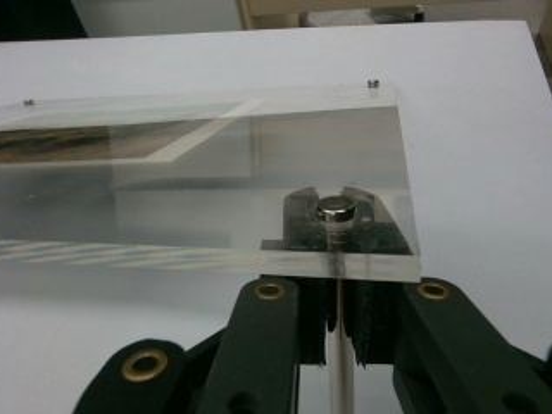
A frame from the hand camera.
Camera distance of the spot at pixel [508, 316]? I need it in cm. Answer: 13.6
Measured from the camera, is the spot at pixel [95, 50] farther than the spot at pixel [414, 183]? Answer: yes
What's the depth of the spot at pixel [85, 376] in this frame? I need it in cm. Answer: 15.2
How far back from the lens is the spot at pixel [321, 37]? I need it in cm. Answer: 36.7
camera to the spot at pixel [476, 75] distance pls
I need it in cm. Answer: 26.4
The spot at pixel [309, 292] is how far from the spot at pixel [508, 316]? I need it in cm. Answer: 10.2
